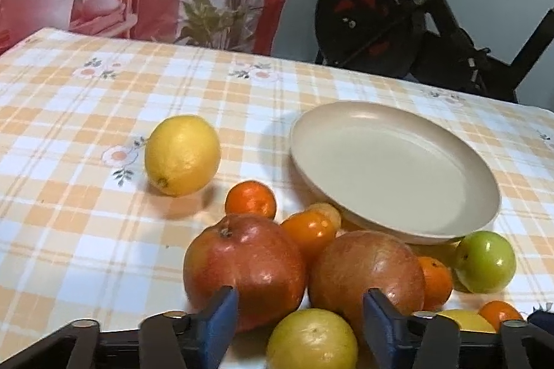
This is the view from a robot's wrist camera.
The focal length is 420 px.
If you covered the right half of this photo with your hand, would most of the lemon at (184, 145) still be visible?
yes
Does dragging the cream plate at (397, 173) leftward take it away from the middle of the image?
no
